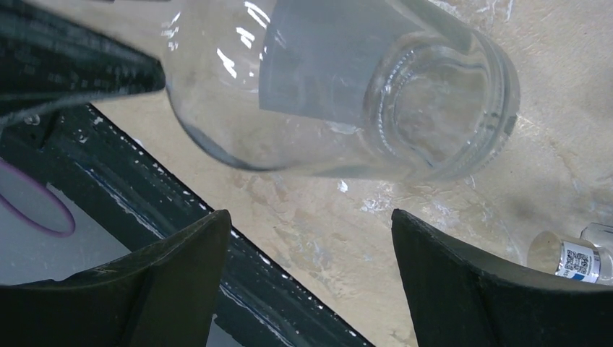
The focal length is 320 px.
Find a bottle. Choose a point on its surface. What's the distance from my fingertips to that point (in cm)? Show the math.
Where the fingertips would meet: at (308, 233), depth ≈ 14.8 cm
Bottle: at (339, 88), depth ≈ 22.2 cm
Ahead = object depth - fingertip depth = 22.2 - 14.8 = 7.4 cm
Right of the fingertips ≈ 2.1 cm
Down from the fingertips ≈ -8.9 cm
Total distance = √(ahead² + right² + down²) = √(7.4² + 2.1² + (-8.9)²) = 11.8 cm
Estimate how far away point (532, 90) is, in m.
0.210
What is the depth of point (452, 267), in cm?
8.3
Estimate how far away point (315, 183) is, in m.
0.273
